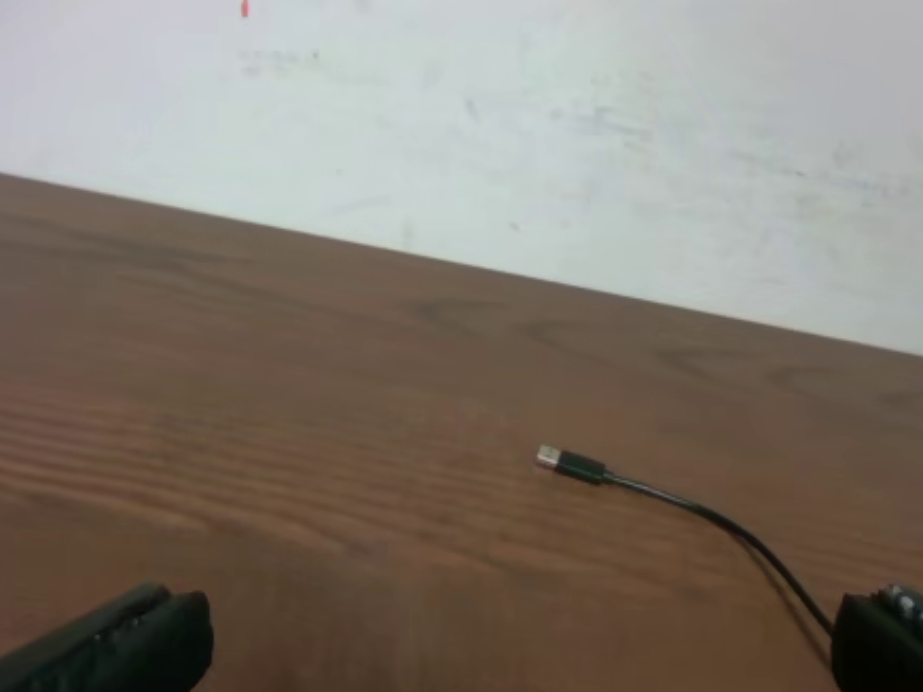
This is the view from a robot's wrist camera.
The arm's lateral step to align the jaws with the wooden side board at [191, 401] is 18.5 cm to the left.
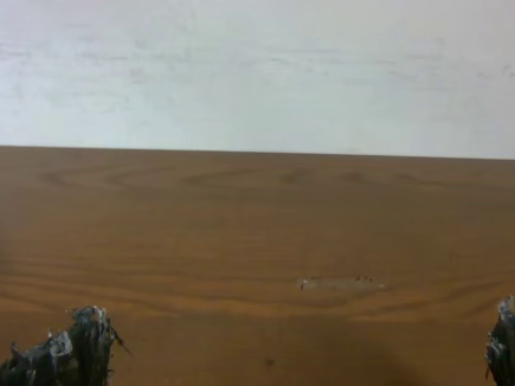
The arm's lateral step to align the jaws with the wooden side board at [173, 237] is 12.7 cm to the left.
